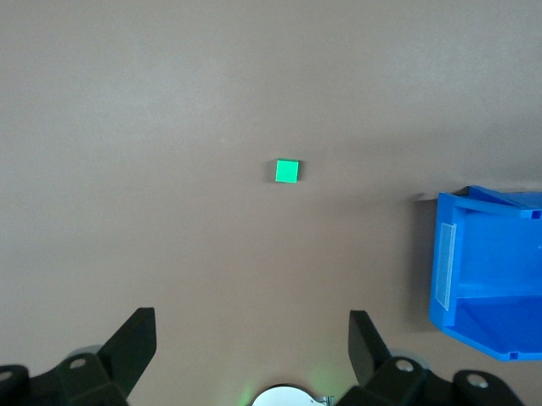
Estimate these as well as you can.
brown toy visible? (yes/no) No
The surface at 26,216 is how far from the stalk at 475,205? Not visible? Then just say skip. skip
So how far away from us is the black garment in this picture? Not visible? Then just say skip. skip
